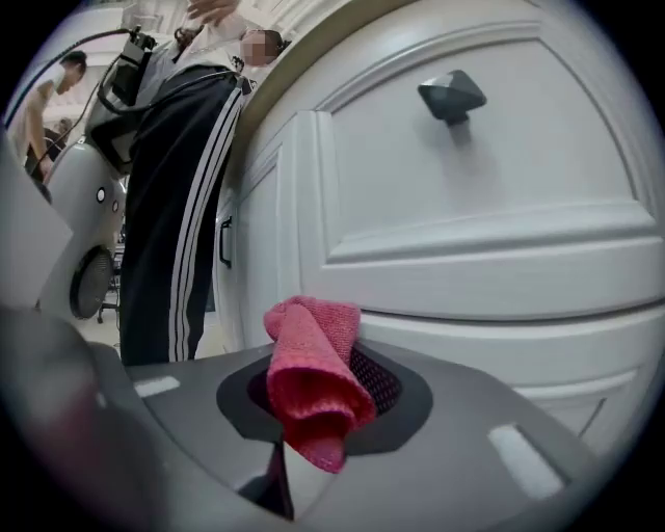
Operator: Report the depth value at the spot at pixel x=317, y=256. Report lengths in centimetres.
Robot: 14.2
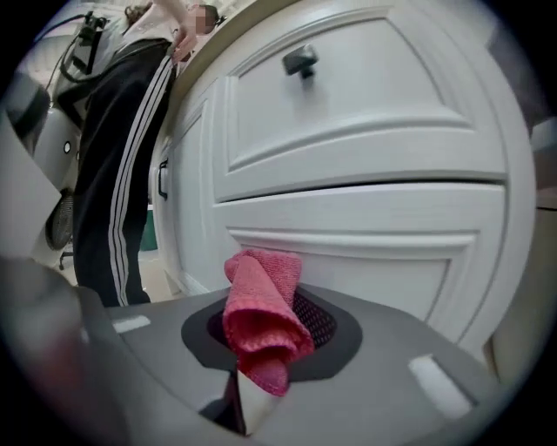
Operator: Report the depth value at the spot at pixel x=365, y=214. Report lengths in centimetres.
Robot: 8.5
